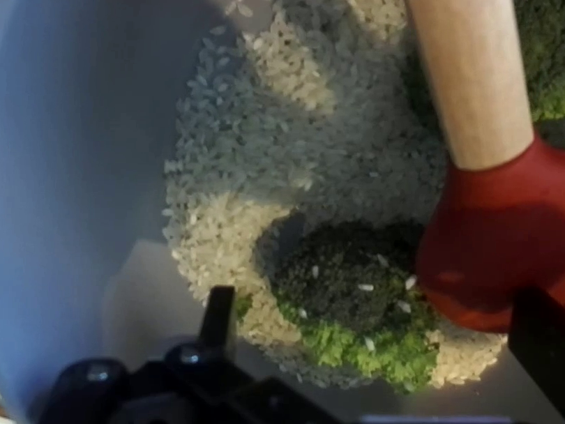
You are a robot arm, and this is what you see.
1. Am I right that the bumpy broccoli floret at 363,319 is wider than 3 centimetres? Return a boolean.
True
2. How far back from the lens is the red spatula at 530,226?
13.5 centimetres.
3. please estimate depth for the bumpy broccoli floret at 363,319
17.2 centimetres.
